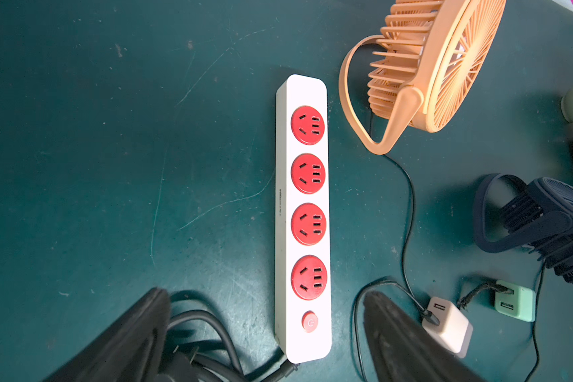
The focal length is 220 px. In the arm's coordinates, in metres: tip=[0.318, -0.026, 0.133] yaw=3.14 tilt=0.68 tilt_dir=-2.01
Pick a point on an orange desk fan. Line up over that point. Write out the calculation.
Orange desk fan: at (442, 21)
Where the gripper would land: (226, 251)
Error right in the image ~ 0.143 m
Error up in the image ~ 0.166 m
Image right, in the arm's axes = (cos(yaw), sin(yaw)) = (cos(3.14), sin(3.14)) = (-1.000, 0.002)
Image up, in the arm's axes = (-sin(yaw), cos(yaw)) = (-0.002, -1.000)
Move = error right * image right + error up * image up = 0.143 * (-1.000, 0.002) + 0.166 * (-0.002, -1.000) = (-0.143, -0.166) m
Target = tip + move = (0.318, -0.026) + (-0.143, -0.166) = (0.175, -0.192) m
Length of the move = sqrt((-0.143)**2 + (-0.166)**2) = 0.219 m
Lined up to begin with (within 0.02 m)? 0.219 >= 0.02, so no
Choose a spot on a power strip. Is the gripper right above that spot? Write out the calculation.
Power strip: at (302, 211)
Where the gripper would land: (226, 251)
Error right in the image ~ 0.063 m
Error up in the image ~ 0.034 m
Image right, in the arm's axes = (cos(yaw), sin(yaw)) = (cos(3.14), sin(3.14)) = (-1.000, 0.002)
Image up, in the arm's axes = (-sin(yaw), cos(yaw)) = (-0.002, -1.000)
Move = error right * image right + error up * image up = 0.063 * (-1.000, 0.002) + 0.034 * (-0.002, -1.000) = (-0.063, -0.034) m
Target = tip + move = (0.318, -0.026) + (-0.063, -0.034) = (0.255, -0.060) m
Length of the move = sqrt((-0.063)**2 + (-0.034)**2) = 0.072 m
Lined up (within 0.02 m)? 0.072 >= 0.02, so no
